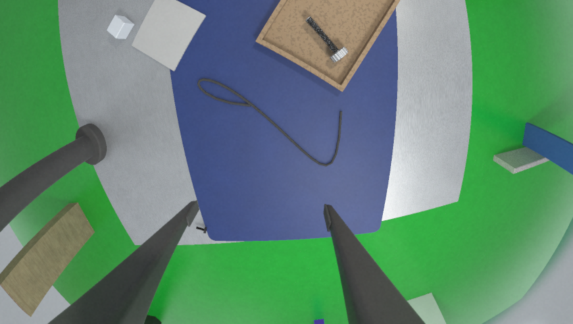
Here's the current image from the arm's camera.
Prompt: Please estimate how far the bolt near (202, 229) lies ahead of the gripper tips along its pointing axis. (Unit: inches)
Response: The approach depth from the fingertips to the bolt near (202, 229) is about 10.3 inches.

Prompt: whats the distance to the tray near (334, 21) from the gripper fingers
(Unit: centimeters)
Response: Distance from the claw tips to the tray near (334, 21) is estimated at 31.2 centimeters.

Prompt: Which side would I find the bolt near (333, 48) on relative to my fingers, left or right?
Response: The bolt near (333, 48) lies to the gripper's right.

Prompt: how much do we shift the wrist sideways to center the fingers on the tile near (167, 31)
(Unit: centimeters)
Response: The off-center distance of the tile near (167, 31) from the gripper centerline is 18.0 centimeters to the left.

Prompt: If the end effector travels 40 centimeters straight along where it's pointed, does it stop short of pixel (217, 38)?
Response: No

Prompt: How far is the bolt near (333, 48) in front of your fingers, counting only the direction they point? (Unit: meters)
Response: The forward distance from the fingertips along the approach axis to the bolt near (333, 48) is 0.243 meters.

